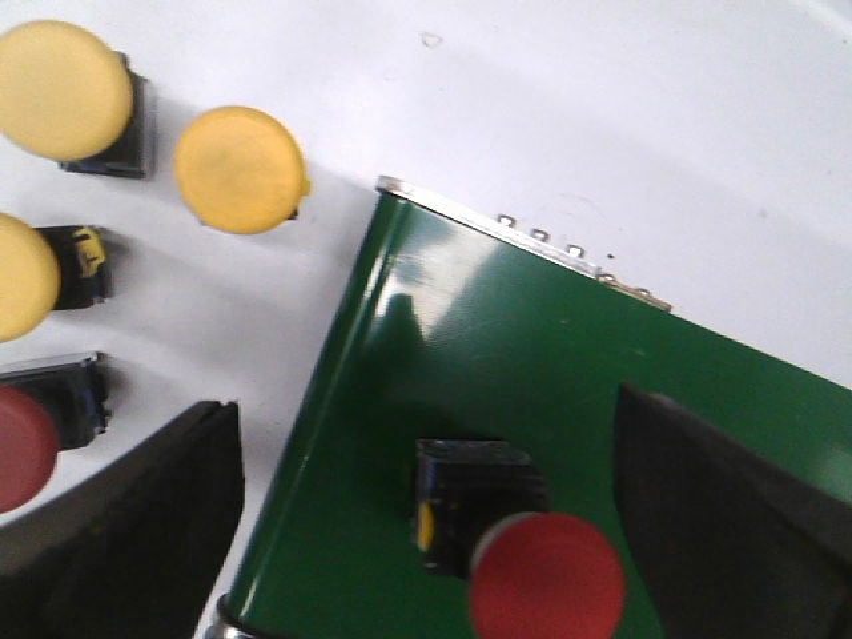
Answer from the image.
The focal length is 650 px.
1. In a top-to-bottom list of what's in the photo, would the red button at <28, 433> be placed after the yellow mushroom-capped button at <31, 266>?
yes
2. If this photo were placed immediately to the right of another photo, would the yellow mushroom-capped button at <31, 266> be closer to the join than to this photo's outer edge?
yes
